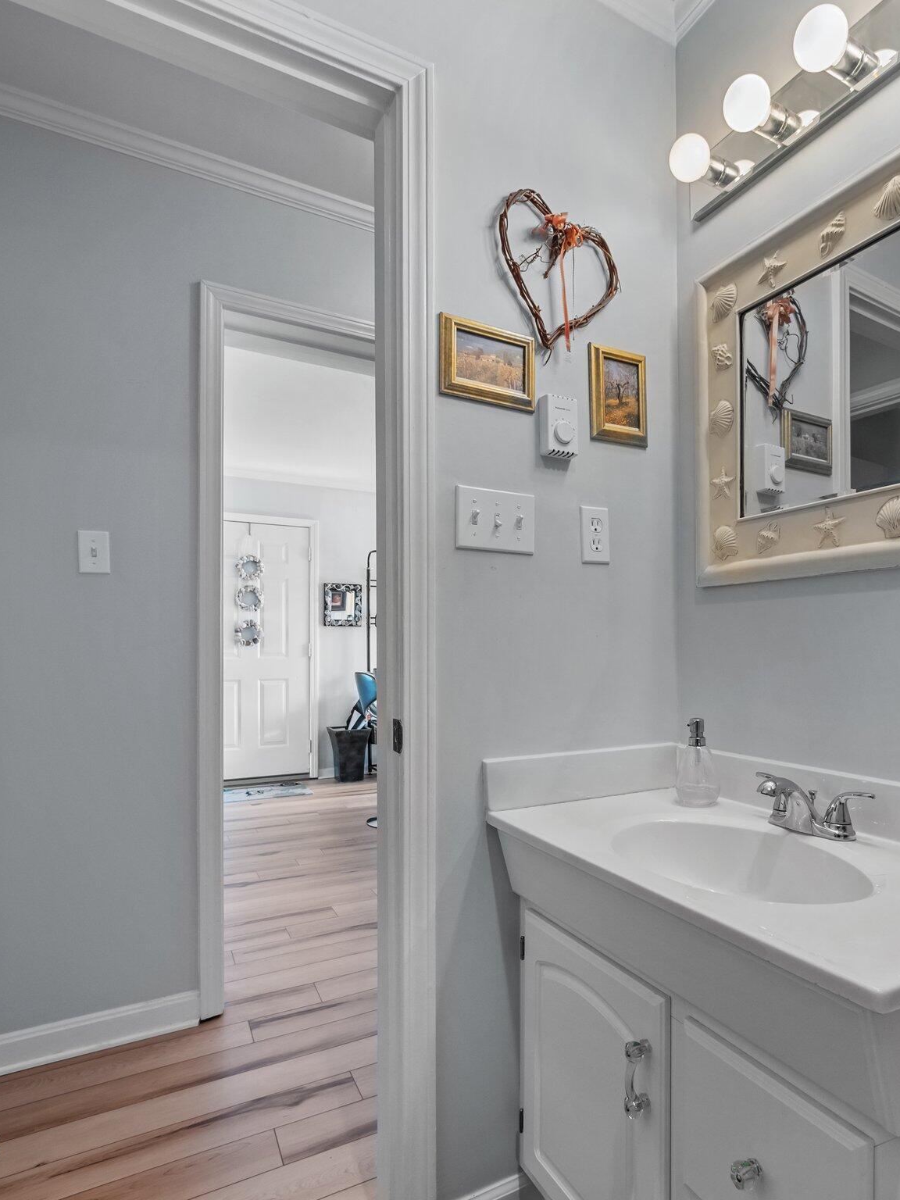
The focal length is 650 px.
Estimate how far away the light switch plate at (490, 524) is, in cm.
120.7
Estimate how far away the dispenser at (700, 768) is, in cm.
127.5
